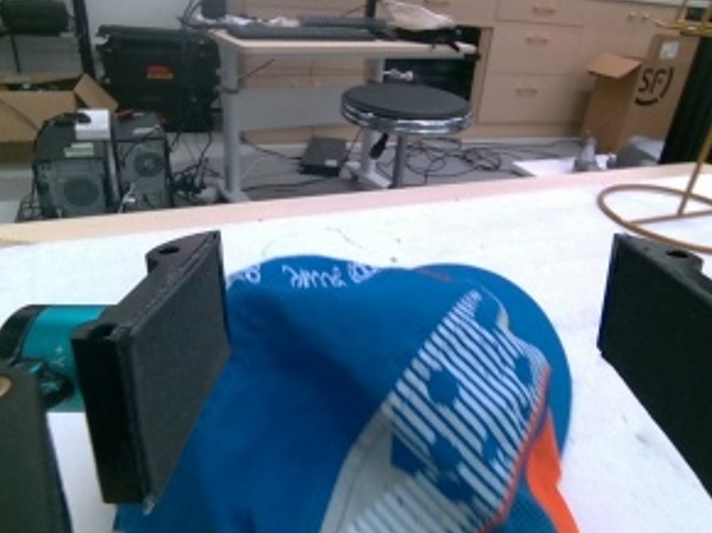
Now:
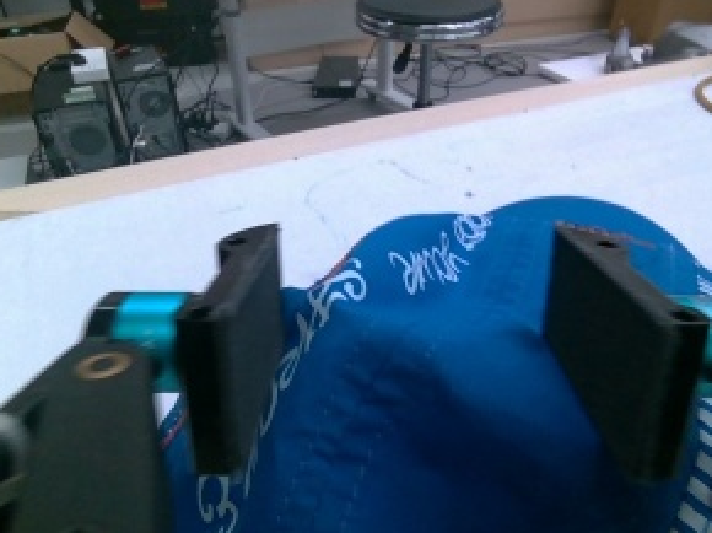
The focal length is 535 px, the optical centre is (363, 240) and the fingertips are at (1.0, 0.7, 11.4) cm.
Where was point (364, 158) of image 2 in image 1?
[316, 225]
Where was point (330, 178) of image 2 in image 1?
[284, 237]
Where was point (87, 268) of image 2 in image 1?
[81, 287]
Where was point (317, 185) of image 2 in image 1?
[274, 242]
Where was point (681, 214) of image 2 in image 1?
[555, 288]
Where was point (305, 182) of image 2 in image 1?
[264, 239]
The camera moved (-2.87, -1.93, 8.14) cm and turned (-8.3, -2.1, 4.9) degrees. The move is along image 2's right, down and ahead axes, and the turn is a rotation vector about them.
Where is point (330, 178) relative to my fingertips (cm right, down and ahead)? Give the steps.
In image 1: (284, 237)
Lens distortion: small
With the camera's turn undone = (284, 237) rotated by (8.3, 2.1, -4.9) degrees = (300, 165)
Shift in x = 300 - 330 = -30 px
Pixels from centre = 300 - 363 = -63 px
Depth = (focal length * move right - pixels from centre * move ahead) / shift = (535 * (-2.87) - (-63) * 8.14) / (-30) = (-1535.45 - (-512.82)) / (-30) = -1022.63 / (-30) = 34.1 cm
Right of the camera = (x - centre x) * depth / focal length = (330 - 363) * 34.1 / 535 = -2.1 cm
Down from the camera = (y - centre y) * depth / focal length = (178 - 240) * 34.1 / 535 = -4.0 cm
From the fingertips = (right, down, depth) - fingertips = (-2.1, -4.0, 34.1) - (1.0, 0.7, 11.4) = (-3.1, -4.7, 22.7) cm
Is that point where the fingertips would close? no
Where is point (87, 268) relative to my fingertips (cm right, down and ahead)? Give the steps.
In image 1: (81, 287)
Lens distortion: small
With the camera's turn undone = (81, 287) rotated by (8.3, 2.1, -4.9) degrees = (109, 232)
Shift in y = 232 - 268 = -36 px
Pixels from centre = 232 - 240 = -8 px
Depth = (focal length * move down - pixels from centre * move ahead) / shift = (535 * (-1.93) - (-8) * 8.14) / (-36) = (-1032.55 - (-65.12)) / (-36) = -967.43 / (-36) = 26.9 cm
Right of the camera ≈ -14.1 cm
Down from the camera ≈ 1.5 cm
From the fingertips = (right, down, depth) - fingertips = (-14.1, 1.5, 26.9) - (1.0, 0.7, 11.4) = (-15.1, 0.8, 15.5) cm
Is that point where the fingertips would close? no
